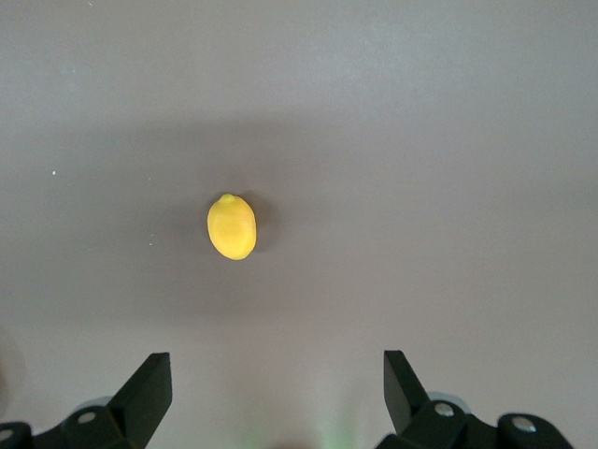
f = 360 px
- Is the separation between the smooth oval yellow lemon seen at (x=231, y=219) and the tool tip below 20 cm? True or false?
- false
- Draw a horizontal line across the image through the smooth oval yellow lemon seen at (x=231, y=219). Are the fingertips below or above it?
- below
